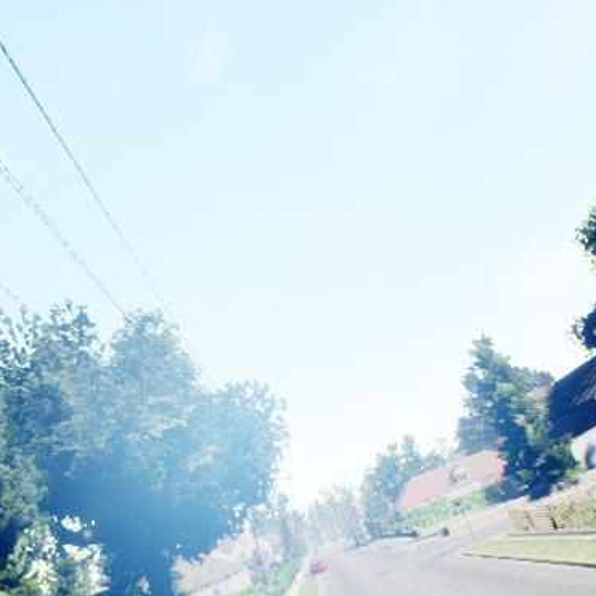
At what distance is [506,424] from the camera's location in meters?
47.9

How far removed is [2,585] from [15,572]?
1693 millimetres

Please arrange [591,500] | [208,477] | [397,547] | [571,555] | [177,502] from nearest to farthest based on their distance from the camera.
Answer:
[571,555], [591,500], [177,502], [208,477], [397,547]

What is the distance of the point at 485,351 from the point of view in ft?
165

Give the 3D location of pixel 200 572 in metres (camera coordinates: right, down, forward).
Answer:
(-15.06, 42.56, 73.32)

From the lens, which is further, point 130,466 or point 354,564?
point 354,564

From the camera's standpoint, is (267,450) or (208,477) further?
(267,450)

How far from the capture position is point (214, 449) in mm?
26521

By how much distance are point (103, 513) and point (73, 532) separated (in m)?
4.11

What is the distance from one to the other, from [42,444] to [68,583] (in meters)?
33.8

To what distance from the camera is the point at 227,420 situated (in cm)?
2994

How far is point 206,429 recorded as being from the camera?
27.3 m

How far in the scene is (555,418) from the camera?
194 feet

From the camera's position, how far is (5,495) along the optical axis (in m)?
24.1

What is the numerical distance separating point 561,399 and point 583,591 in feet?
174

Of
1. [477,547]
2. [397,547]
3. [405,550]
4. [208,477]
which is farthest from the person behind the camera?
[397,547]

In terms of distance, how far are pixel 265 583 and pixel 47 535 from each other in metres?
30.3

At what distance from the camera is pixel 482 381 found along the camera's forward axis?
160 feet

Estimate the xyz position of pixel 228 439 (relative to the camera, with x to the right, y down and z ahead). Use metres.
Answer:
(-3.91, 8.20, 28.03)

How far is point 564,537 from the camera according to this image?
21.2 m

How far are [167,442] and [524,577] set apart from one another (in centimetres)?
1689

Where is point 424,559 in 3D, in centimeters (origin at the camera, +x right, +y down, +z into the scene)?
(846, 1771, 3225)

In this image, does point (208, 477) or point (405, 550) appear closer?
point (208, 477)
